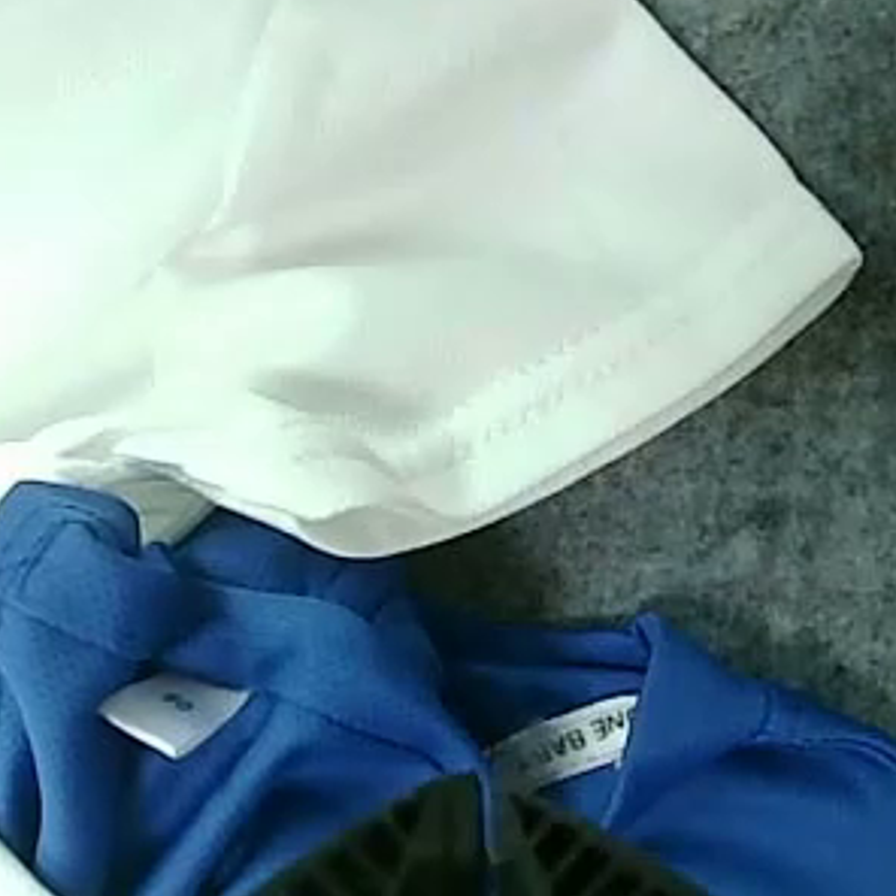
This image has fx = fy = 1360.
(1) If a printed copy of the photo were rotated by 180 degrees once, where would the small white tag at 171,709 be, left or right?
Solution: Right.
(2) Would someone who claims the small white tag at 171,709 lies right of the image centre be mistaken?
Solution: Yes.
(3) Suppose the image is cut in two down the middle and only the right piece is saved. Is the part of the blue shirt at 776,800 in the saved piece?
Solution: Yes.
